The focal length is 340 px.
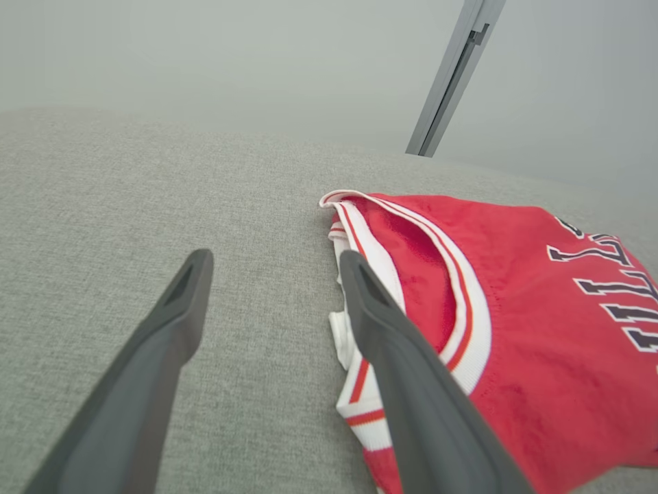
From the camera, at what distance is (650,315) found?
0.628ft

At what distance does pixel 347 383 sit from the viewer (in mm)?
148

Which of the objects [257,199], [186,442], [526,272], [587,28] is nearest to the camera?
[186,442]

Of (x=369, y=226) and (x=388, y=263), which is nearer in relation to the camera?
(x=388, y=263)

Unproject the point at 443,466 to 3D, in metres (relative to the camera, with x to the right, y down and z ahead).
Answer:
(0.018, 0.034, 0.055)

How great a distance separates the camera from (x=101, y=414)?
0.179 ft

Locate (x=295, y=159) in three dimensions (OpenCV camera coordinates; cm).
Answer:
(-3.4, -8.9, 33.7)

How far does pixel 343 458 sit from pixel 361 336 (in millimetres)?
86

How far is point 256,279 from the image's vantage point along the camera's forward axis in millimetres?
198

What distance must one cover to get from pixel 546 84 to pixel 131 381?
825mm

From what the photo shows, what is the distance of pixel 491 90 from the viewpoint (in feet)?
2.21

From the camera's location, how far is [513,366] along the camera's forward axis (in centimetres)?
16.1

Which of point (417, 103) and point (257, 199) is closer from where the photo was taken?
point (257, 199)

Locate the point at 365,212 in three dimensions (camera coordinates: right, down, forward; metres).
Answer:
(0.025, -0.024, 0.233)

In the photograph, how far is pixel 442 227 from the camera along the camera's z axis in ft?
0.73

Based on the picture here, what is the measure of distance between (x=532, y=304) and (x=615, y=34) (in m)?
0.71

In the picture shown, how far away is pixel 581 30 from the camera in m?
0.61

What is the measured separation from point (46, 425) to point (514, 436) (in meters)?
0.19

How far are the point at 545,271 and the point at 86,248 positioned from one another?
273 millimetres

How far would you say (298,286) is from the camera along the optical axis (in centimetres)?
20.1

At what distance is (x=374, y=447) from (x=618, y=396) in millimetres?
110

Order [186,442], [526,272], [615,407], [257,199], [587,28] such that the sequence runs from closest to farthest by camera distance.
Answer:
[186,442] → [615,407] → [526,272] → [257,199] → [587,28]

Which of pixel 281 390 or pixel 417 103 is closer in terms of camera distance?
pixel 281 390
